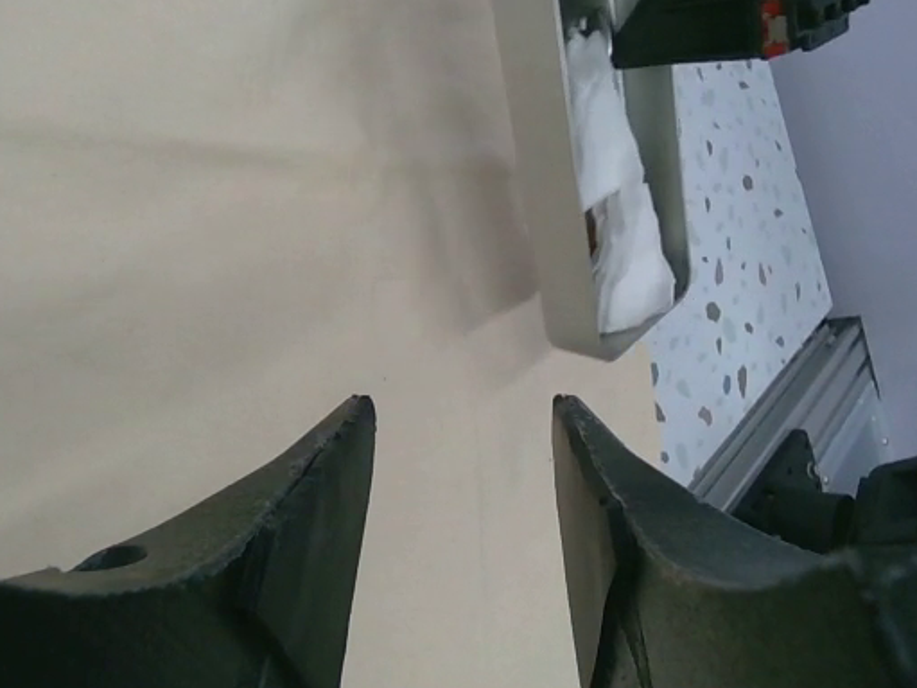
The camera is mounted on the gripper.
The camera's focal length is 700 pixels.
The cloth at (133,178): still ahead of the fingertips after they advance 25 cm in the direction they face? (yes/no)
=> no
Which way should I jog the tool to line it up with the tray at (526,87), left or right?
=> right
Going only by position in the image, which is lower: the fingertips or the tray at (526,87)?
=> the fingertips
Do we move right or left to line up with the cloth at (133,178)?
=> left
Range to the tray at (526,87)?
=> approx. 27.7 cm
